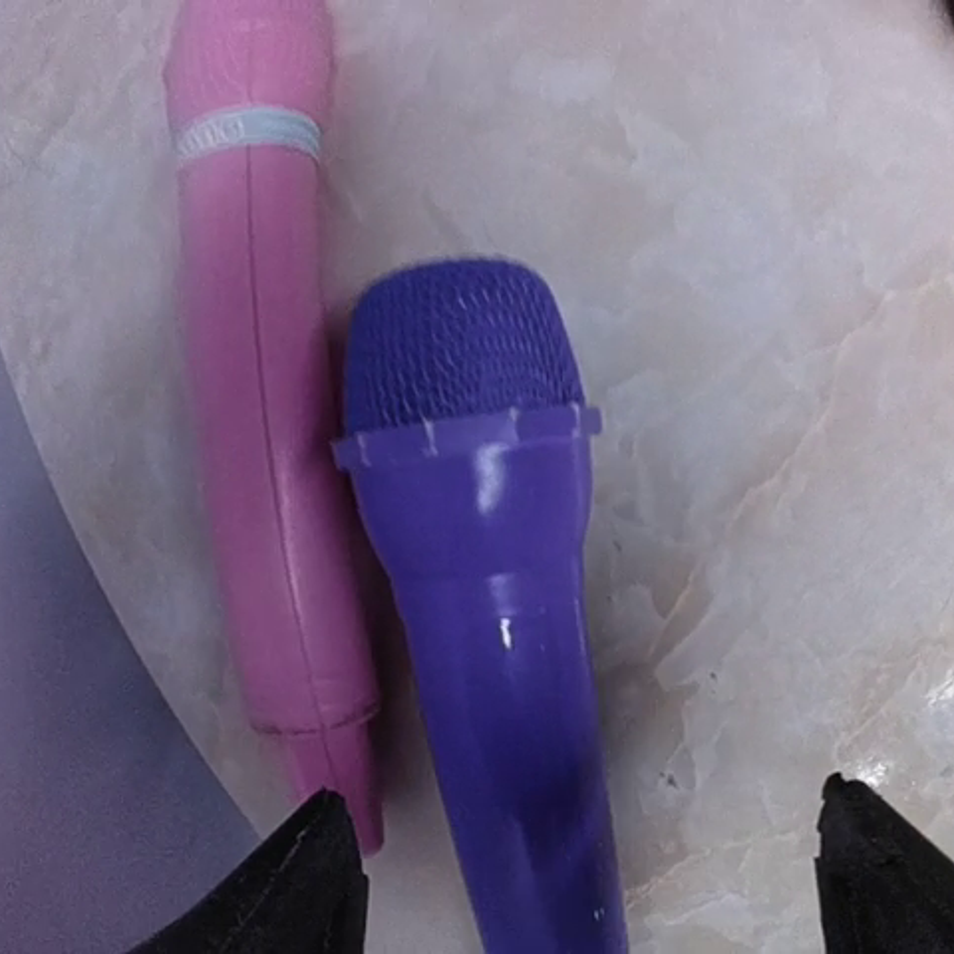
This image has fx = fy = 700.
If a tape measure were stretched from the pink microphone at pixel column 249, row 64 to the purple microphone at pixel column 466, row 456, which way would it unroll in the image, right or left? right
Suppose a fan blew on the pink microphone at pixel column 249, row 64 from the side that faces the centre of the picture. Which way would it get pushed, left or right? left
